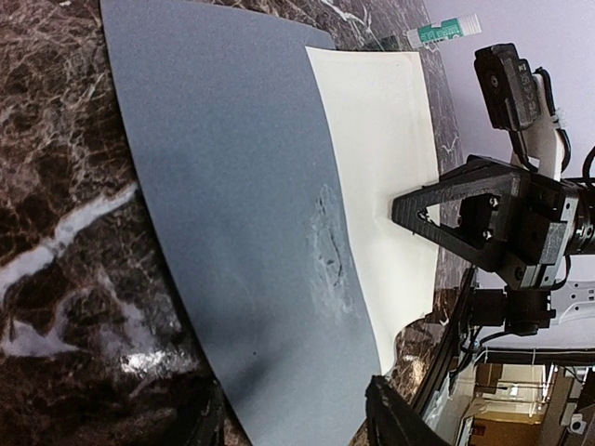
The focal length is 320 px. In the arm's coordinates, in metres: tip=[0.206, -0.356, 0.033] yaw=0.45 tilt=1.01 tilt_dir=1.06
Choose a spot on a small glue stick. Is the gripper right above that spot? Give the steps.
Small glue stick: at (466, 25)
Where the gripper would land: (252, 379)
Error right in the picture ≈ 0.243 m
Error up in the picture ≈ 0.286 m
Picture right, in the arm's axes = (cos(yaw), sin(yaw)) = (cos(0.45), sin(0.45)) = (0.900, 0.435)
Picture up, in the arm's axes = (-sin(yaw), cos(yaw)) = (-0.435, 0.900)
Move = error right · picture right + error up · picture up = 0.243 · (0.900, 0.435) + 0.286 · (-0.435, 0.900) = (0.094, 0.363) m
Target = tip + move = (0.206, -0.356) + (0.094, 0.363) = (0.300, 0.007) m
Distance to move = √(0.094² + 0.363²) = 0.375 m
Lined up (within 0.02 m)? 0.375 ≥ 0.02, so no
